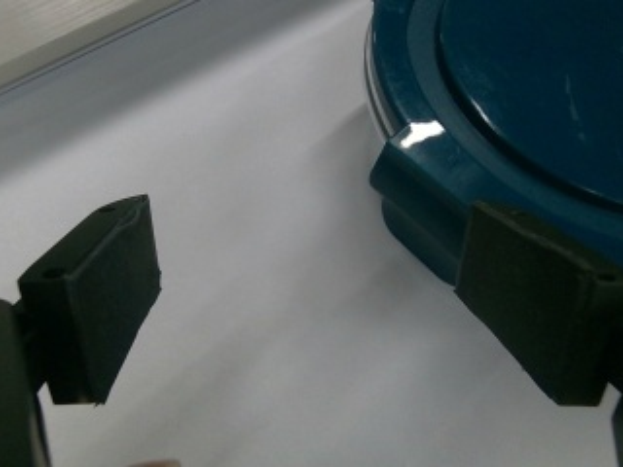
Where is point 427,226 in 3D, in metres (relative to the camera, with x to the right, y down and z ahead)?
(0.029, -0.002, 0.111)

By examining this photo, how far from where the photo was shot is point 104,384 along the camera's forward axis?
0.08 metres

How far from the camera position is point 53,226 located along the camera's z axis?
0.16 metres

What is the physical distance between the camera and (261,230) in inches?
6.79

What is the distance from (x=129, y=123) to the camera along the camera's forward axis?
0.19 m

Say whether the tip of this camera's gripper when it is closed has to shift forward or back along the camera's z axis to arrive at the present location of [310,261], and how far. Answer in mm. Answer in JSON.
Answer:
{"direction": "forward", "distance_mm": 61}

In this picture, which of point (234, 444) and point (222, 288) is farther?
point (222, 288)

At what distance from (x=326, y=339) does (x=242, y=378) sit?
3.3cm

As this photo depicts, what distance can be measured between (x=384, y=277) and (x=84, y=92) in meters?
0.16

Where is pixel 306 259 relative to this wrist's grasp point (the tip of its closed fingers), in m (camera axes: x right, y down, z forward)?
(0.001, 0.015, 0.061)

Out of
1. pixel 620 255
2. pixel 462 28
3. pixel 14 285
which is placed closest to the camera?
pixel 620 255

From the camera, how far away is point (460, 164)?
0.12 metres

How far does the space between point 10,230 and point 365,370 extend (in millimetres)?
149

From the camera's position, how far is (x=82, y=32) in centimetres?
19.8

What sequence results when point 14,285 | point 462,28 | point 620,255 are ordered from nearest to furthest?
point 620,255 → point 462,28 → point 14,285

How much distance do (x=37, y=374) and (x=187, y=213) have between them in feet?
0.36

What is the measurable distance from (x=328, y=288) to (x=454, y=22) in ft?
0.33

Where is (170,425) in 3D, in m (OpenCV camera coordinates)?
(-0.047, 0.064, 0.138)

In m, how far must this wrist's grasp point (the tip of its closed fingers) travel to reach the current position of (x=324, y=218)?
0.07

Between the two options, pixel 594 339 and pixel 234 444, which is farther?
pixel 234 444

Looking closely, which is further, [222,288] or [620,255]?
[222,288]

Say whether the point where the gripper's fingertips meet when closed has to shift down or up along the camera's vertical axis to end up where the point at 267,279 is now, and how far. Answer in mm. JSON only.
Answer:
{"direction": "down", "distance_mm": 22}

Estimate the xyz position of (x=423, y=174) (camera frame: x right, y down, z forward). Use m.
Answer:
(0.029, -0.016, 0.115)

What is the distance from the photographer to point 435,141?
0.384 ft

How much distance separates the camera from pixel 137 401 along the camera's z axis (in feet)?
0.46

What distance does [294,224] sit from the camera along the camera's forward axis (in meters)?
0.17

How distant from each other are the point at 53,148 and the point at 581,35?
20.2 cm
